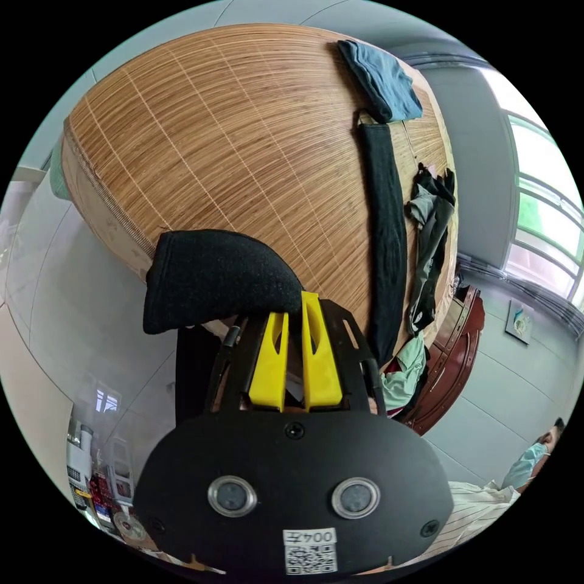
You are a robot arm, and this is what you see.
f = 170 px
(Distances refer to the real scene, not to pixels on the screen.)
The spot at pixel (267, 237) to the spot at pixel (321, 237), how far? 124 mm
The spot at pixel (271, 210) to the spot at pixel (396, 351), how far? 1175 mm
The spot at pixel (404, 240) to the spot at pixel (372, 210), how far? 211 mm
Determine whether the spot at pixel (404, 240) is positioned at a distance of less than 710 mm from the camera. yes
For this image, determine the depth of the spot at pixel (415, 285). 731 mm
If you measured from the camera, would the spot at pixel (372, 210) or the spot at pixel (396, 351) be closer? the spot at pixel (372, 210)
Quick one: depth of the spot at pixel (267, 237)? 291 mm
Tell me the distance from the viewpoint to the spot at pixel (271, 210). 274 mm
